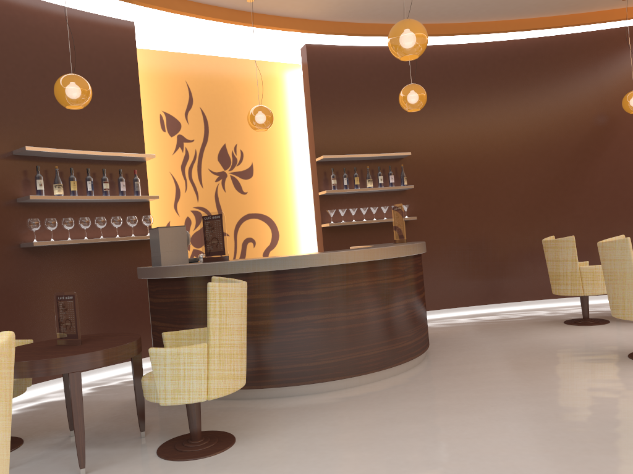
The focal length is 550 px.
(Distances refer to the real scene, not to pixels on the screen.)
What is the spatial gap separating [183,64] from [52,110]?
2193mm

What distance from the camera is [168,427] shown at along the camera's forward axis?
379cm

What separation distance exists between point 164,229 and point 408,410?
254cm

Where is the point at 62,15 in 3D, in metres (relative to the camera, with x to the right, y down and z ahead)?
(-2.57, -2.24, 5.54)

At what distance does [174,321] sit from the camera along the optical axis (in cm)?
456

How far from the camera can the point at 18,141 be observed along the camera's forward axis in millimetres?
5127

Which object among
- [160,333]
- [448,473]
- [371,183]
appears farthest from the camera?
[371,183]

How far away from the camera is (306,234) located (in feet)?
26.0

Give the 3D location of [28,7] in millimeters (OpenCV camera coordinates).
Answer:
(-2783, -2216, 5290)

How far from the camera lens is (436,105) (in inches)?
302

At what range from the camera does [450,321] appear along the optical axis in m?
7.18

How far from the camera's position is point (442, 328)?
669cm

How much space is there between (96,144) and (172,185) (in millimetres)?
1400

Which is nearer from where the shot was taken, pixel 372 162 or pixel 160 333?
pixel 160 333

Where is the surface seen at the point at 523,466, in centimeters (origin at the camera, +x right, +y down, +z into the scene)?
(102, 113, 270)

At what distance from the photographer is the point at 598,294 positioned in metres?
5.96

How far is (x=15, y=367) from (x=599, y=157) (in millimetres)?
7511

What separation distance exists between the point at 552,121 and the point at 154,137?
17.8 feet

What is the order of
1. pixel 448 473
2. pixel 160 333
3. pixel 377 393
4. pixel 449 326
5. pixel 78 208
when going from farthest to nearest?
1. pixel 449 326
2. pixel 78 208
3. pixel 160 333
4. pixel 377 393
5. pixel 448 473

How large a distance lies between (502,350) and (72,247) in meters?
4.32

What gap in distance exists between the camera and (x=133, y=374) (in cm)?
360

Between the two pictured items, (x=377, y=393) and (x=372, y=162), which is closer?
(x=377, y=393)

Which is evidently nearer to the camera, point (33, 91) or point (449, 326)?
point (33, 91)
